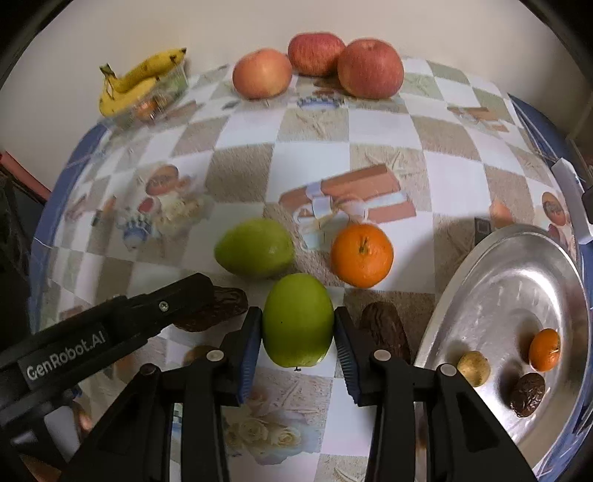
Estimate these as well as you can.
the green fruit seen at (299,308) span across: 35 millimetres
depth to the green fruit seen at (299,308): 105 millimetres
